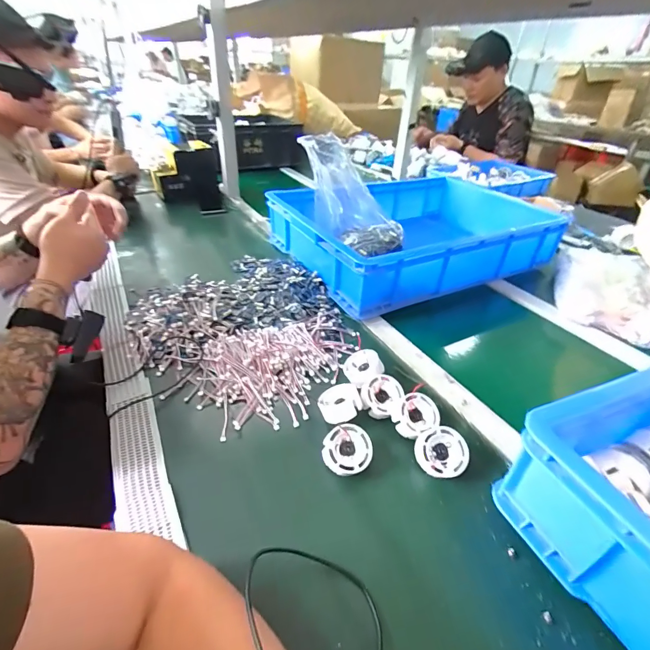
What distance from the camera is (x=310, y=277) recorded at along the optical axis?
73.2cm

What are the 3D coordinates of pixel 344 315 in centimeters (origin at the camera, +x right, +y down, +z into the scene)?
(3.6, -1.8, 67.7)

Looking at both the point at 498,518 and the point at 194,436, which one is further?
the point at 194,436

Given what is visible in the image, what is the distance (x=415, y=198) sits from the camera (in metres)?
1.086

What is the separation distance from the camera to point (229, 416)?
49.1 centimetres

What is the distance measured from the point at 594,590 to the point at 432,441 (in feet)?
0.587

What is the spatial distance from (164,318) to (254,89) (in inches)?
68.67

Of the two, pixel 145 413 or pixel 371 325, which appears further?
pixel 371 325

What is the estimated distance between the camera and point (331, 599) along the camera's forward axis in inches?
13.00

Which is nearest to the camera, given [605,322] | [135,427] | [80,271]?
[135,427]

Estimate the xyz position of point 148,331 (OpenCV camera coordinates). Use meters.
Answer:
(-0.295, 0.010, 0.603)

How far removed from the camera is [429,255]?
2.126ft

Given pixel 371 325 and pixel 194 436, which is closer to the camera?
pixel 194 436

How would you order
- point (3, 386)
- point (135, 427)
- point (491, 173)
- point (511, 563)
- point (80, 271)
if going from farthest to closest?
point (491, 173) → point (80, 271) → point (135, 427) → point (3, 386) → point (511, 563)

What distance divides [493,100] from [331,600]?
6.632ft

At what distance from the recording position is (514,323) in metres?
0.890

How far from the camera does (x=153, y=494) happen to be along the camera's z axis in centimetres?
40.5

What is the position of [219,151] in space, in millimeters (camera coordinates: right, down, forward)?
(-339, -558, 1164)

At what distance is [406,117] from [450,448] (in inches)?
52.74

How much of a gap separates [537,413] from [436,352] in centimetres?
46.1

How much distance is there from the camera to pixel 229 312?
0.649 metres

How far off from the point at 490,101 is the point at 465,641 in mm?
2023

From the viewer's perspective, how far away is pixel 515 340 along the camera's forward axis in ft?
2.968
